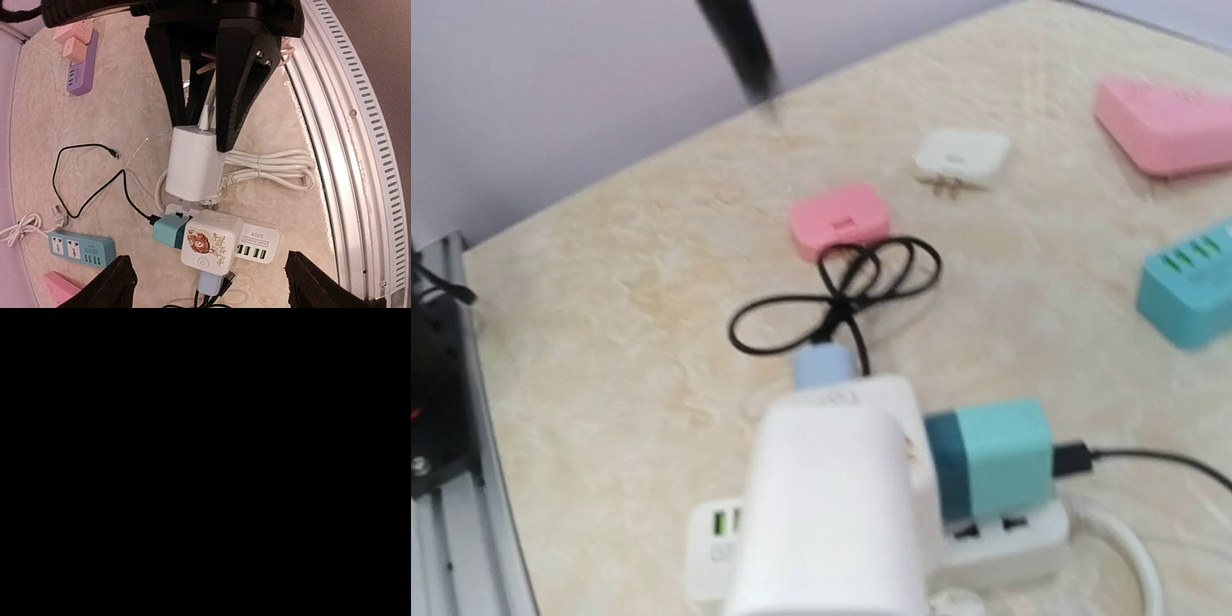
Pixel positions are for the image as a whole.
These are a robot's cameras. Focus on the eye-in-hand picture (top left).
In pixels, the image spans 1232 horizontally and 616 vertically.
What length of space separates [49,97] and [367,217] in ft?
2.22

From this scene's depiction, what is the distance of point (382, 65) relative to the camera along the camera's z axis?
0.902ft

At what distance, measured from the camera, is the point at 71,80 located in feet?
1.29

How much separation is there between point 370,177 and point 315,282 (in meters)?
0.29

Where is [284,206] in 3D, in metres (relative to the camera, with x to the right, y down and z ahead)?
(0.108, 0.072, 0.298)

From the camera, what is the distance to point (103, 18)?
43.3cm

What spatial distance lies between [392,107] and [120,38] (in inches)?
20.32

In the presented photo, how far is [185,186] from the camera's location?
0.14 metres

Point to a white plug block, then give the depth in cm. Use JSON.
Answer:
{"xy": [192, 163], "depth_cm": 13.2}

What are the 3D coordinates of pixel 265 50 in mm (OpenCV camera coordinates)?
(32, -57, 113)

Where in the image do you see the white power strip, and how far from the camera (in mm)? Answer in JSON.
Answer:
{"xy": [260, 242], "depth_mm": 271}

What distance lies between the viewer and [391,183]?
10.11 inches

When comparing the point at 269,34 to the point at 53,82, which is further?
the point at 53,82

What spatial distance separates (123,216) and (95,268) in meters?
0.14

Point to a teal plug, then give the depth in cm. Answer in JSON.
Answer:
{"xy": [168, 232], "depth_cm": 25.8}

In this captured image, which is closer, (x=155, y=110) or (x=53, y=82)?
(x=155, y=110)

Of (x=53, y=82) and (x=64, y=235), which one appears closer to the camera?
(x=64, y=235)

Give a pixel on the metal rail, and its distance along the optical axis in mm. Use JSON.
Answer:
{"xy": [346, 128], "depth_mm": 285}

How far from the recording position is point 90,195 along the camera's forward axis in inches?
14.94

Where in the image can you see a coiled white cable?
[269,167]

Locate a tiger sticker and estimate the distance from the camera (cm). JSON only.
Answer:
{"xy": [199, 242], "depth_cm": 23.0}

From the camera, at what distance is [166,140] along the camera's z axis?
35.2 cm

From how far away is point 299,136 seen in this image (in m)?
0.30
